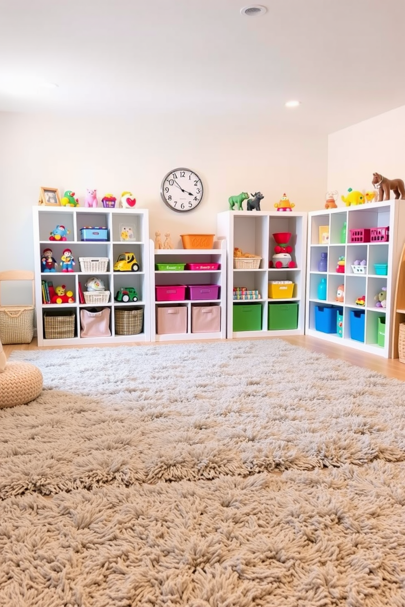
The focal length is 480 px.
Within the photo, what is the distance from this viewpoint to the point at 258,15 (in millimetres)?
2689

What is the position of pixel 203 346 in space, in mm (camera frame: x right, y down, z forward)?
(12, 380, 4195)

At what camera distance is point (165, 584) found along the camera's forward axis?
1.21 meters

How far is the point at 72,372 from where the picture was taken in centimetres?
329

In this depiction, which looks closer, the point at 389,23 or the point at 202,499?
the point at 202,499

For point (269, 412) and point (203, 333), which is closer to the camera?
point (269, 412)

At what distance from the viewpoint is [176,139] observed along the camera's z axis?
4.92 meters

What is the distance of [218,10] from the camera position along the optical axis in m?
2.63

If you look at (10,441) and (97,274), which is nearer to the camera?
(10,441)

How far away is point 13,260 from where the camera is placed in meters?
4.63

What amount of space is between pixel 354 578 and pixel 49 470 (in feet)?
3.66

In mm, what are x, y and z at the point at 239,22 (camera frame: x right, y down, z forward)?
(211, -1622, 2768)

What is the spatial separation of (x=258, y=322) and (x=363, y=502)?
341 cm

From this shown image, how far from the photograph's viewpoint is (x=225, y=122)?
496 centimetres

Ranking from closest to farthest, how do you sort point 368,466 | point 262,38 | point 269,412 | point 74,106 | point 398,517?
point 398,517 → point 368,466 → point 269,412 → point 262,38 → point 74,106

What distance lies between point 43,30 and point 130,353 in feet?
7.62

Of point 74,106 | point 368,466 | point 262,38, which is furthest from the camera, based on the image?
point 74,106

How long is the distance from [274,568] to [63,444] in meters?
1.10

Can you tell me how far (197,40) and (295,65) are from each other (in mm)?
809

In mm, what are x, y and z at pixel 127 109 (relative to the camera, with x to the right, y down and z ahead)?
(-701, -1802, 4461)

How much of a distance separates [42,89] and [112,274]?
1670 mm

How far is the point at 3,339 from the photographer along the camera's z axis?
14.3 feet

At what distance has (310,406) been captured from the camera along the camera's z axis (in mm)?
2551
